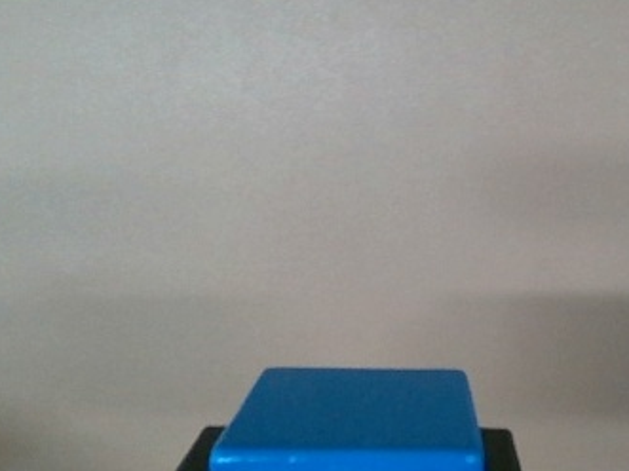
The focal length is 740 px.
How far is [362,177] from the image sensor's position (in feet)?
1.062

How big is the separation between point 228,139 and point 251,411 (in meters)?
0.207

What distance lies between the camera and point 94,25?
34.7cm

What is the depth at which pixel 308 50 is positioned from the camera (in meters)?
0.320

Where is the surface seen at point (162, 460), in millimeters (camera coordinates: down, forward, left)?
(111, 381, 74)

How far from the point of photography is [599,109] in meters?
0.289

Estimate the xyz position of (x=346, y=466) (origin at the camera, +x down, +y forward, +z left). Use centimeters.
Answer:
(4.0, 13.0, -0.6)

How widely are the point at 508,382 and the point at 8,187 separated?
0.838ft

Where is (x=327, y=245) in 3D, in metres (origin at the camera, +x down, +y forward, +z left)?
(0.005, 0.334, -0.007)

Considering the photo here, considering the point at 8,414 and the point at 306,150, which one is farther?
the point at 8,414

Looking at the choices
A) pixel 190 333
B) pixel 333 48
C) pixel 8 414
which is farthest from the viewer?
pixel 8 414

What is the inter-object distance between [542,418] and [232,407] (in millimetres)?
146

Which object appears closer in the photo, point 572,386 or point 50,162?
point 572,386

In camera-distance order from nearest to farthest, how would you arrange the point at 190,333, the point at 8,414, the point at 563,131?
the point at 563,131
the point at 190,333
the point at 8,414

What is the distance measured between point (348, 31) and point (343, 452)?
0.728 feet

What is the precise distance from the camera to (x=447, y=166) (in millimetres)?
312

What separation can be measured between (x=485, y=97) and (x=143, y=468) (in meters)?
0.248

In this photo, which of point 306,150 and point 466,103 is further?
point 306,150

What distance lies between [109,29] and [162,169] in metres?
0.068

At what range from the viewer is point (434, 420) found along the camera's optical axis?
140 millimetres

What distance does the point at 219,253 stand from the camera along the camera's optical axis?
1.150 ft

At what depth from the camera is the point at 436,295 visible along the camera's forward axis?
1.064 ft

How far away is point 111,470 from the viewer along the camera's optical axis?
0.391 metres
